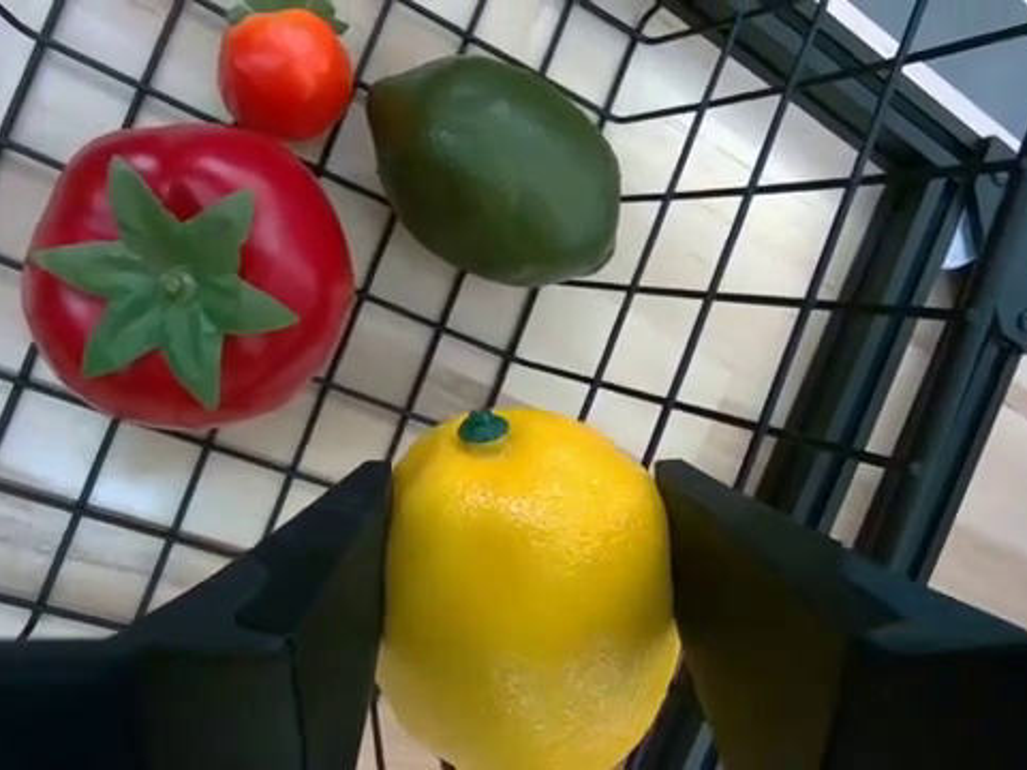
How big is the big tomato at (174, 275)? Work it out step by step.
Actual size ≈ 6.6 cm
Opposite edges: (22, 275), (351, 275)
Size in the image = 351 - 22 = 329 px
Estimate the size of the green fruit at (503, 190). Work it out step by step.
Actual size ≈ 5.8 cm
Opposite edges: (476, 57), (522, 285)
Size in the image = √((522 - 476)² + (285 - 57)²) = 233 px
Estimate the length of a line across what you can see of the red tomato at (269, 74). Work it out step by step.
Actual size ≈ 3.3 cm
Opposite edges: (219, 74), (351, 74)
Size in the image = 351 - 219 = 132 px
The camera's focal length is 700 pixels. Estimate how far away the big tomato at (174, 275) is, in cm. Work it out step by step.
Depth = focal length · actual size / size in the image = 700 · 6.6 / 329 = 14.0 cm
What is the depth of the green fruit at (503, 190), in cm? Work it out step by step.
Depth = focal length · actual size / size in the image = 700 · 5.8 / 233 = 17.4 cm
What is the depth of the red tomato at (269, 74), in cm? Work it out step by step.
Depth = focal length · actual size / size in the image = 700 · 3.3 / 132 = 17.5 cm
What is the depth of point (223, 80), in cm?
17.5
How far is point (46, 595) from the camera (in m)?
0.191
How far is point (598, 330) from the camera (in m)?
0.235
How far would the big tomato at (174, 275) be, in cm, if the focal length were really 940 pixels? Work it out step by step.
Depth = focal length · actual size / size in the image = 940 · 6.6 / 329 = 18.9 cm
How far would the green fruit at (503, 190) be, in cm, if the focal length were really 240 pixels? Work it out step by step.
Depth = focal length · actual size / size in the image = 240 · 5.8 / 233 = 6.0 cm
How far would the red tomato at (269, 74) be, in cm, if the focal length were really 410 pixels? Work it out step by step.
Depth = focal length · actual size / size in the image = 410 · 3.3 / 132 = 10.2 cm
